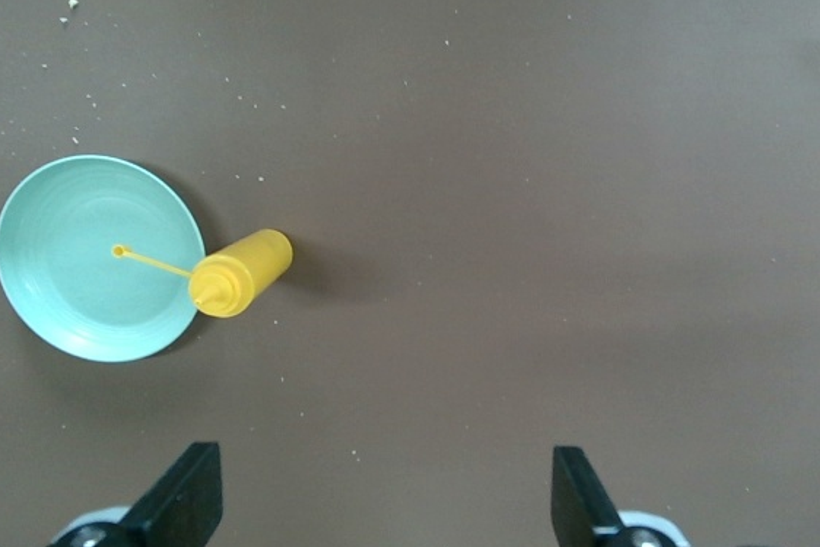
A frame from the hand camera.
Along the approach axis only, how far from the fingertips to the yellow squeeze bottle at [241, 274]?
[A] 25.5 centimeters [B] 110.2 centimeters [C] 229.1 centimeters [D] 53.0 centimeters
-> A
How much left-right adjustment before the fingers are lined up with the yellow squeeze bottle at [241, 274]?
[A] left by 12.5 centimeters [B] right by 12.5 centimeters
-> A
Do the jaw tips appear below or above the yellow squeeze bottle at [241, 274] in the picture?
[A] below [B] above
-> A
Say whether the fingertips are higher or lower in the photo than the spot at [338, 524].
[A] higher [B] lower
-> A
